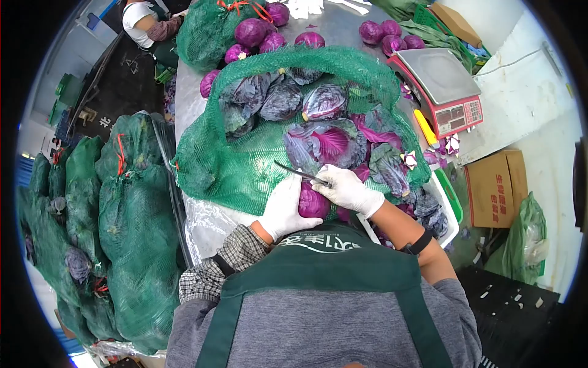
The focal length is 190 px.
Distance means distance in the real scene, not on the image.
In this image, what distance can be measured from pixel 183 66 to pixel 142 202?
706mm

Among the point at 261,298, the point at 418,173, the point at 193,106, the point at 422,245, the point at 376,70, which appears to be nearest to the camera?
the point at 261,298

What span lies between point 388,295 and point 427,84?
555 millimetres

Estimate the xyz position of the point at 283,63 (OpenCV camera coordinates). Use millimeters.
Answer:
(-36, -251, 326)

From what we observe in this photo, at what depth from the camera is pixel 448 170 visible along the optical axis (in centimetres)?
126.2

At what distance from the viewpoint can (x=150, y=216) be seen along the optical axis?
0.440 m

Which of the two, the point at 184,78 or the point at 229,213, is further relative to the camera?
the point at 184,78

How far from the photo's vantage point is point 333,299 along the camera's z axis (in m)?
0.167

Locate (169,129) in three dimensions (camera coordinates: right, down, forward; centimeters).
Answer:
(-69.3, -29.5, 77.6)

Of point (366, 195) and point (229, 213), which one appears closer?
point (366, 195)

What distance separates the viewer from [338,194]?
347mm

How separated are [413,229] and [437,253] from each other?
68 mm

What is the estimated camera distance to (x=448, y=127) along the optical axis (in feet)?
1.426

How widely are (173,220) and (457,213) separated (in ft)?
5.220

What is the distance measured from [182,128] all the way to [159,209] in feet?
1.048

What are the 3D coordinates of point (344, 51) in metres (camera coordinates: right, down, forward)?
(0.109, -0.336, 0.374)

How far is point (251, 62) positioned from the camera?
34.4cm

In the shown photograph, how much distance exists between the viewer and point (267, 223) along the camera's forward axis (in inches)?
14.44

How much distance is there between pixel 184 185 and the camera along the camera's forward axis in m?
0.460

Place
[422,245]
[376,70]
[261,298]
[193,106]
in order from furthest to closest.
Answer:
1. [193,106]
2. [376,70]
3. [422,245]
4. [261,298]

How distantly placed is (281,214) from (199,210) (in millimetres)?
322

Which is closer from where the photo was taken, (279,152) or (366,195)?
(366,195)

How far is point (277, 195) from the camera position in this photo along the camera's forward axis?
1.276 ft
